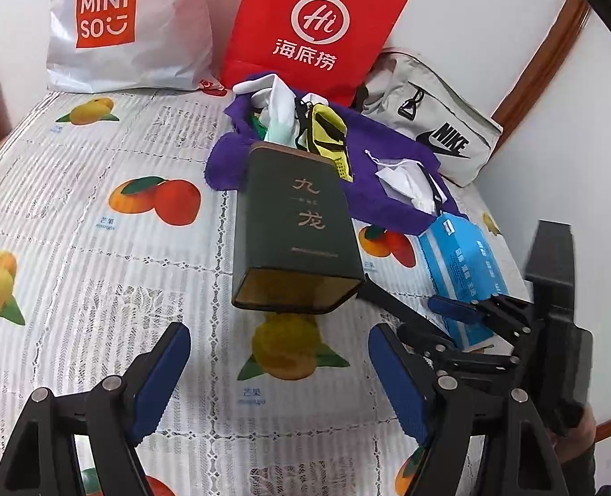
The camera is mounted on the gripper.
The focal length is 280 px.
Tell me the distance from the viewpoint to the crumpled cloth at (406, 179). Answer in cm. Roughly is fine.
37 cm
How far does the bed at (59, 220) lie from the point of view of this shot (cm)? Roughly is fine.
16 cm
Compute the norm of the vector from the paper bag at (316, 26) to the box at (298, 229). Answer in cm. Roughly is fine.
34 cm
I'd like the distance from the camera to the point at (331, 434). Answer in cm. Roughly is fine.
16 cm
